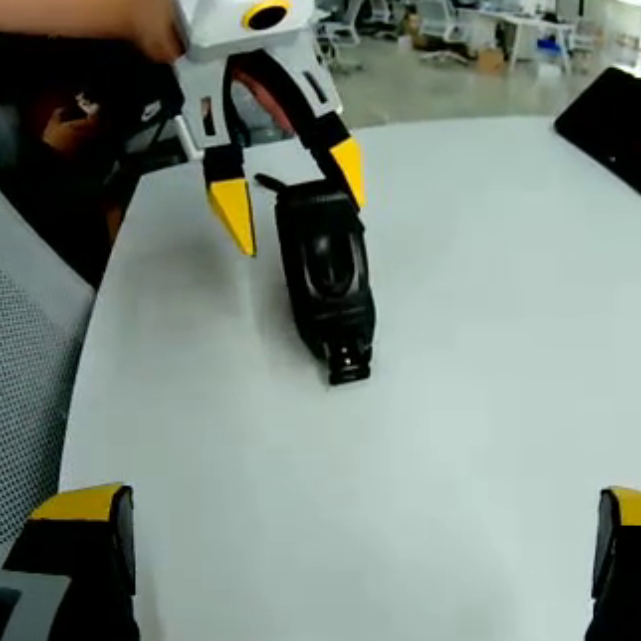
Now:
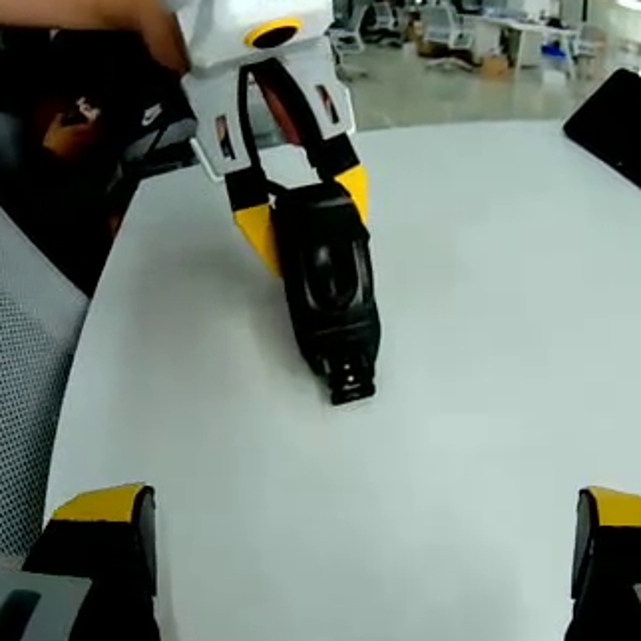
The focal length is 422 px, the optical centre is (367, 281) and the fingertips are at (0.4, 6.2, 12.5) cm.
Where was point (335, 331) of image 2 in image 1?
[333, 316]
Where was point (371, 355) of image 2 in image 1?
[367, 338]
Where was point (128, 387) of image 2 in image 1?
[134, 372]
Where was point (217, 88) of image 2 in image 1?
[210, 73]
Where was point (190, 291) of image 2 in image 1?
[193, 280]
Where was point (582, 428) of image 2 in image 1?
[572, 419]
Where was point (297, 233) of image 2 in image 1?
[297, 225]
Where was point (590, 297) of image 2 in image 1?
[577, 289]
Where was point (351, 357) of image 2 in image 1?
[348, 341]
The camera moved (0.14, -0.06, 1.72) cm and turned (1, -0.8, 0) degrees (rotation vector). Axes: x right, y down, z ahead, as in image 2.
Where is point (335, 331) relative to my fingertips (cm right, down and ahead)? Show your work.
In image 1: (333, 316)
Lens distortion: small
With the camera's turn undone = (333, 316) rotated by (-1, 0.8, 0) degrees = (339, 323)
Shift in y = 323 - 331 = -8 px, too small to triangulate
Depth by eye ≈ 21.6 cm
Right of the camera = (x - centre x) × depth / focal length = (335 - 367) × 21.6 / 422 = -1.6 cm
Down from the camera = (y - centre y) × depth / focal length = (331 - 281) × 21.6 / 422 = 2.6 cm
Offset = (right, down, depth) - fingertips = (-1.6, 2.6, 21.6) - (0.4, 6.2, 12.5) = (-2.0, -3.6, 9.1) cm
Between the fingers? no
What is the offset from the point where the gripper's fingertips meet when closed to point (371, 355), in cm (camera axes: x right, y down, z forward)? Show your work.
In image 1: (367, 338)
Lens distortion: small
With the camera's turn undone = (367, 338) rotated by (-1, 0.8, 0) degrees = (373, 346)
Shift in y = 346 - 355 = -9 px, too small to triangulate
Depth by eye ≈ 22.5 cm
Right of the camera = (x - centre x) × depth / focal length = (371 - 367) × 22.5 / 422 = 0.2 cm
Down from the camera = (y - centre y) × depth / focal length = (355 - 281) × 22.5 / 422 = 3.9 cm
Offset = (right, down, depth) - fingertips = (0.2, 3.9, 22.5) - (0.4, 6.2, 12.5) = (-0.2, -2.3, 10.0) cm
Between the fingers? no
